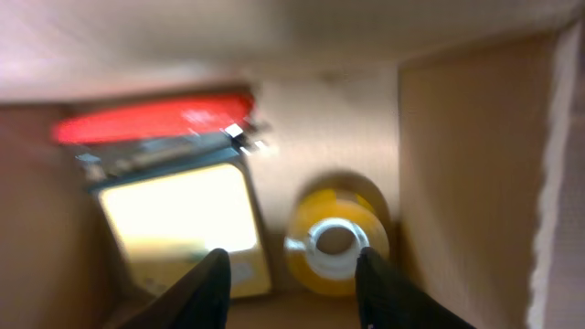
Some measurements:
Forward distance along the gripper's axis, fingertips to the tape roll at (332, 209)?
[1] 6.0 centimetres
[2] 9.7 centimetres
1
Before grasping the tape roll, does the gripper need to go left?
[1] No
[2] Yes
1
